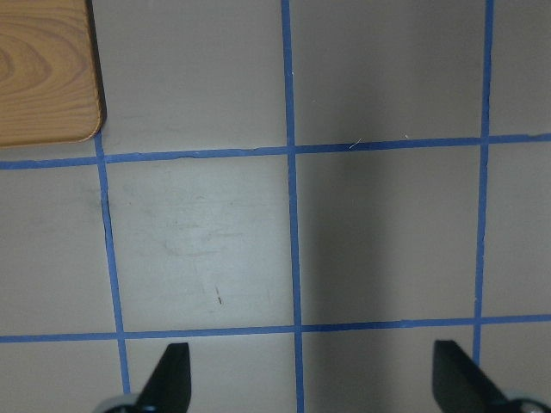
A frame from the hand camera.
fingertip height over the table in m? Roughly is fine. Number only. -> 0.35
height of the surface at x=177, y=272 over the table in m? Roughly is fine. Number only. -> 0.00
